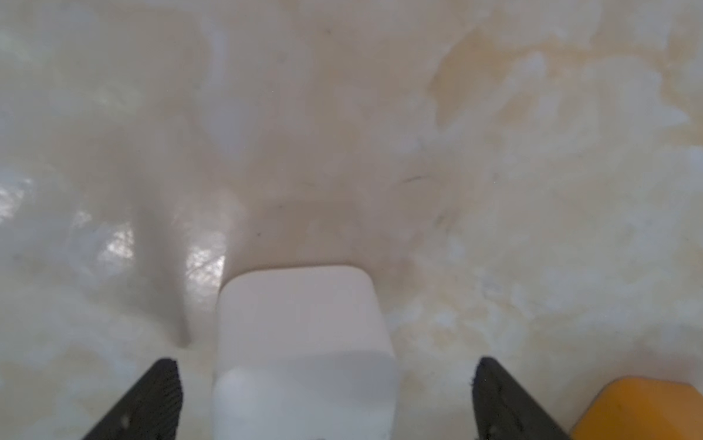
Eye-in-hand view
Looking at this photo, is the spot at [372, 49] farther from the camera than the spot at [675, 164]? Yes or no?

no

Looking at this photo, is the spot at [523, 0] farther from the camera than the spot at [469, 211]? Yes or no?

no

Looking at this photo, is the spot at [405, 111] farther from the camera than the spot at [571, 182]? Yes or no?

no

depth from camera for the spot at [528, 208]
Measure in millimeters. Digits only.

109

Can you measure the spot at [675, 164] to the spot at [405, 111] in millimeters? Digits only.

81

